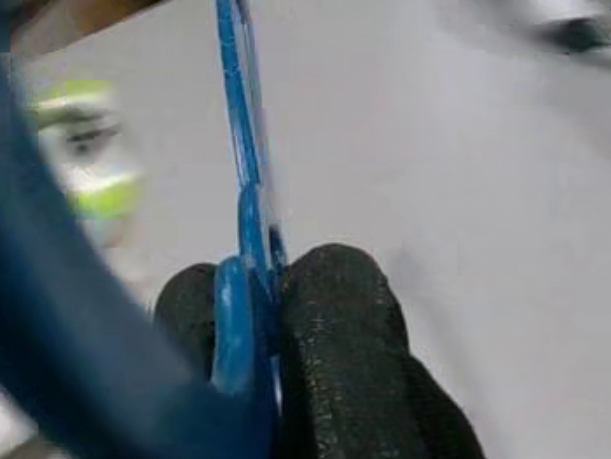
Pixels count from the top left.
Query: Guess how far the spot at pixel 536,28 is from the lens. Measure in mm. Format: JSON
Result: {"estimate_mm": 367}
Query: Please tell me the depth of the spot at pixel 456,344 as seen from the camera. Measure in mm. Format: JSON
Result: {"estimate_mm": 211}
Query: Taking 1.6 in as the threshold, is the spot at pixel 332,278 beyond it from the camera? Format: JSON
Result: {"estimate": true}
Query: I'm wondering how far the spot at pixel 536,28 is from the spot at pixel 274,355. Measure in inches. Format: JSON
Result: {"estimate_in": 13.3}
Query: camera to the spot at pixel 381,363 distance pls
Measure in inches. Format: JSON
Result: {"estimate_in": 2.6}
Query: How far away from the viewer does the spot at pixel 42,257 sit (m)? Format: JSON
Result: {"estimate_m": 0.048}
